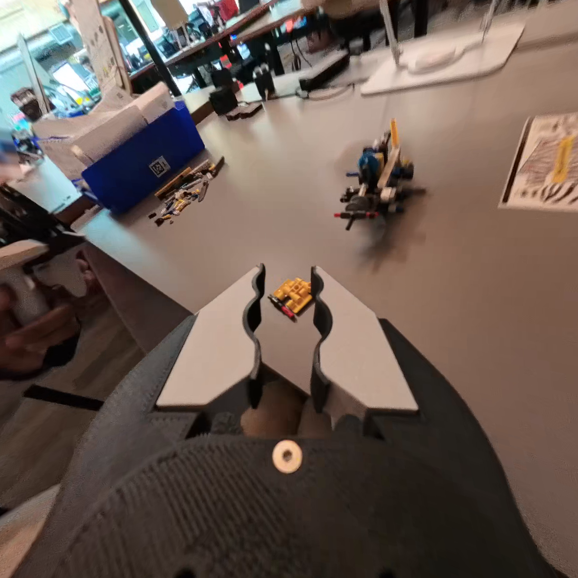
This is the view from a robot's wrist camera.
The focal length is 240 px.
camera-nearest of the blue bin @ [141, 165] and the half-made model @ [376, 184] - the half-made model
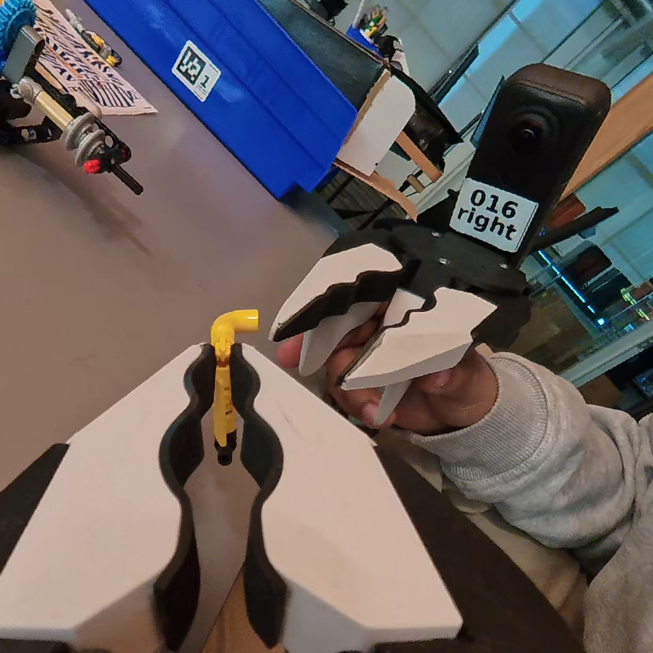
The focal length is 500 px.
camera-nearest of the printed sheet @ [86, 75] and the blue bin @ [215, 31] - the printed sheet
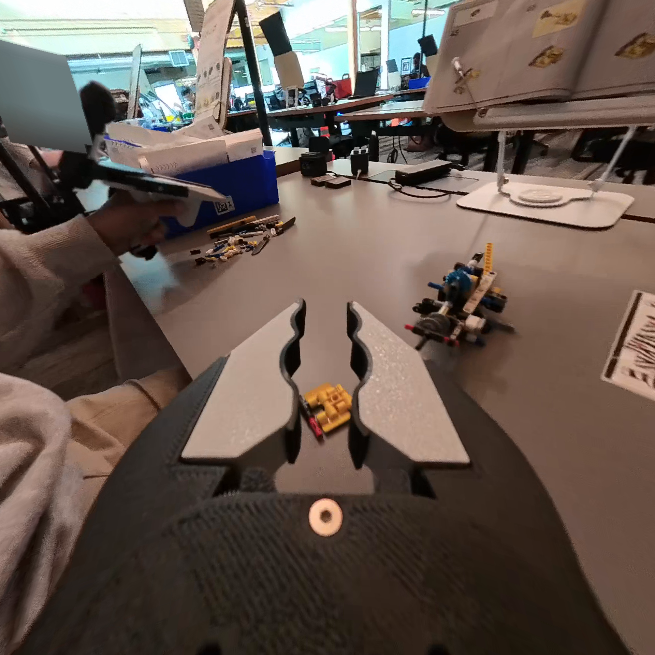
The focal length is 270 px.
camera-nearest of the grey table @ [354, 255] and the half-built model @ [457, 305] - the half-built model
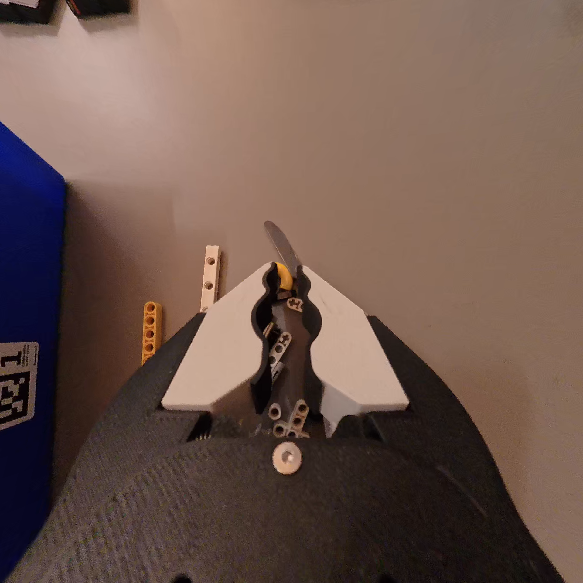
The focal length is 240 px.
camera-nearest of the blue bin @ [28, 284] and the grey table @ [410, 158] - the blue bin
